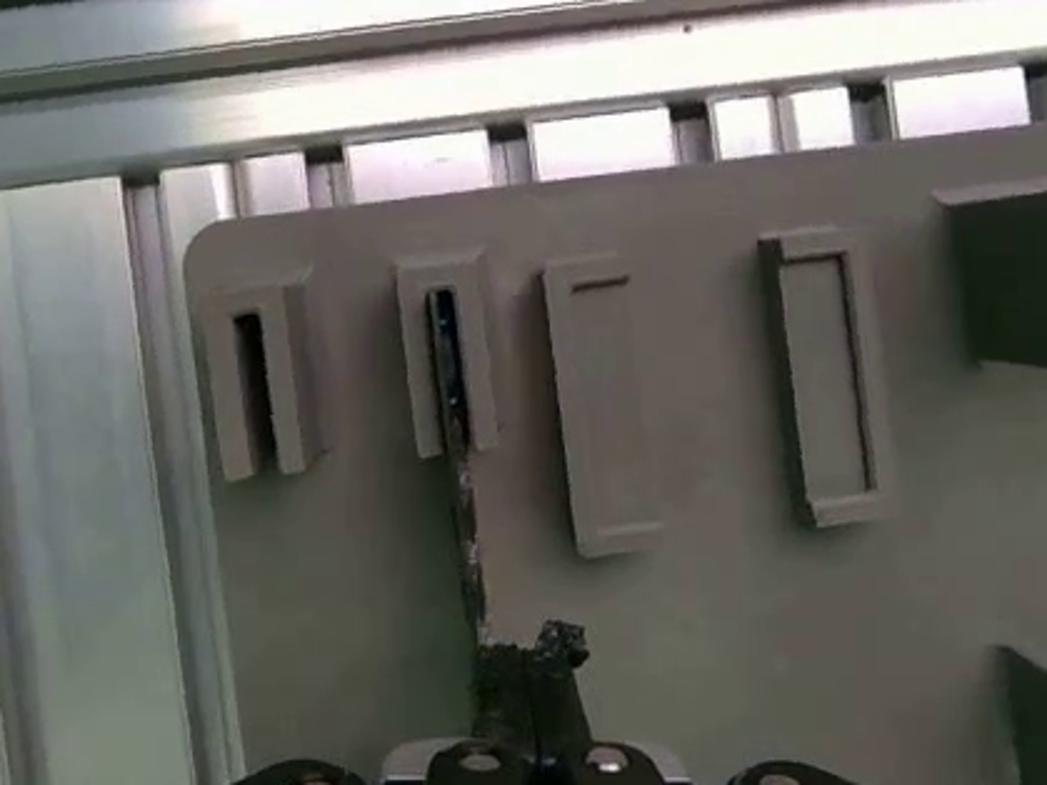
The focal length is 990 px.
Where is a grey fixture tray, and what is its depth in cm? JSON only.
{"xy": [825, 431], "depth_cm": 19.8}
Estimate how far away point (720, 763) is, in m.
0.207
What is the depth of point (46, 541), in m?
0.210
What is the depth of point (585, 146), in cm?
21.3
